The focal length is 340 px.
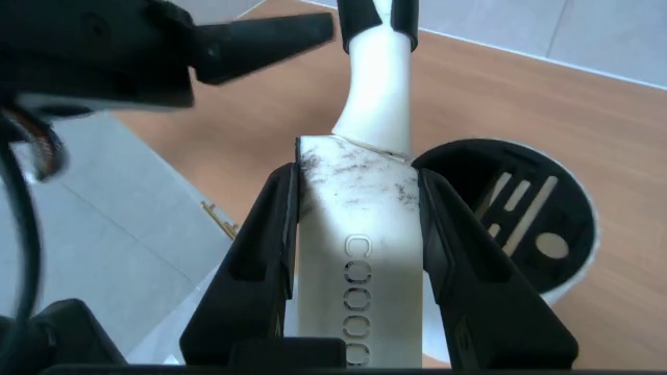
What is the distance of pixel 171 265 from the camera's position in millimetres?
1151

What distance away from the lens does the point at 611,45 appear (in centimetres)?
54.4

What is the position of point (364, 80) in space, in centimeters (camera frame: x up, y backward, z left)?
(4.4, -13.8, -1.3)

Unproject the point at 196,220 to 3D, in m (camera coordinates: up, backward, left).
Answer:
(-0.111, -1.152, 0.461)

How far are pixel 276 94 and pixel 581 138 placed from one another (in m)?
0.609

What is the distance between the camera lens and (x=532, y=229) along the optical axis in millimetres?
256

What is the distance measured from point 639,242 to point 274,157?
563 millimetres

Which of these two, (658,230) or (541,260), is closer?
(541,260)

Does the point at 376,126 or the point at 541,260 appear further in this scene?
the point at 541,260

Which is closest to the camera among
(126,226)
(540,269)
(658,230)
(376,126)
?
(376,126)

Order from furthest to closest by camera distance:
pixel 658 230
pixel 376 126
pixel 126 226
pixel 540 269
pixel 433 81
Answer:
pixel 126 226, pixel 433 81, pixel 658 230, pixel 540 269, pixel 376 126

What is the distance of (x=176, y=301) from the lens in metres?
1.233

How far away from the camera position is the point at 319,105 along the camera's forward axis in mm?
739

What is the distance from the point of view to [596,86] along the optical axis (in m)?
0.580

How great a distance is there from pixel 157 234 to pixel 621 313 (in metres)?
1.115

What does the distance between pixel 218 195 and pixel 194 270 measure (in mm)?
744

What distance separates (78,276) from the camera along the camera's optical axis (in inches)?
36.98

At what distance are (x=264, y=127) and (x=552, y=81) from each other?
1.854 ft

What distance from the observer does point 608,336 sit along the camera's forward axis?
0.368m

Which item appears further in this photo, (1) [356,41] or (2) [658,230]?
(2) [658,230]

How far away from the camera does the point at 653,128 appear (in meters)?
0.517

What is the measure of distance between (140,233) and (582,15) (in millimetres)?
1171

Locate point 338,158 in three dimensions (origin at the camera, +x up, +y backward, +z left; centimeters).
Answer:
(1.1, -13.2, -0.2)
